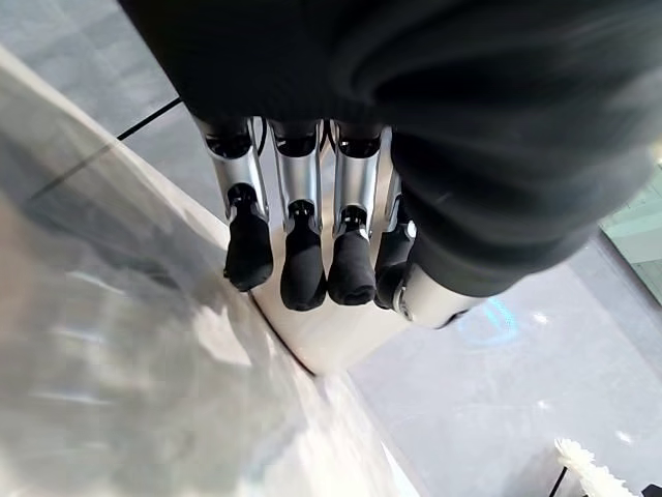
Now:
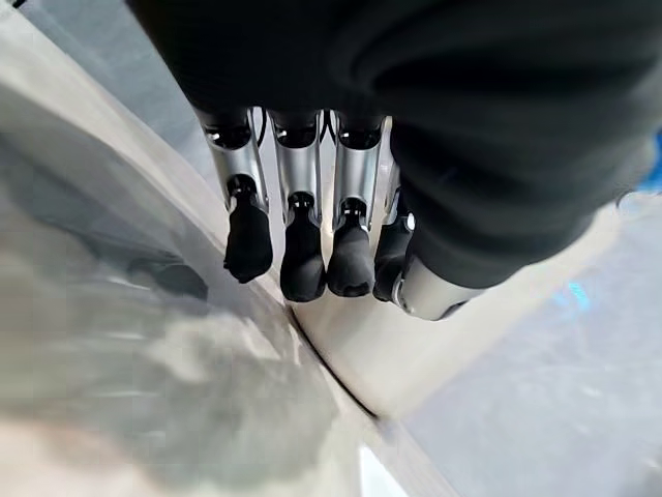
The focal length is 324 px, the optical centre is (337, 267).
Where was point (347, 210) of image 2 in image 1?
moved
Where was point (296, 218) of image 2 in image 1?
moved
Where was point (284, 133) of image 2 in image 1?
on the gripper
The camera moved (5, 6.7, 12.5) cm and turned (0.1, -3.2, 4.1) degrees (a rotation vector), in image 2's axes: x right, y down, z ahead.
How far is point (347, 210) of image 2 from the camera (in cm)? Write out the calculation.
Same point in image 1: it moved, so can't triangulate
Estimated depth ≈ 13.9 cm
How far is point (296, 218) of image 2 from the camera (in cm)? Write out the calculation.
Same point in image 1: it moved, so can't triangulate
Estimated depth ≈ 13.7 cm
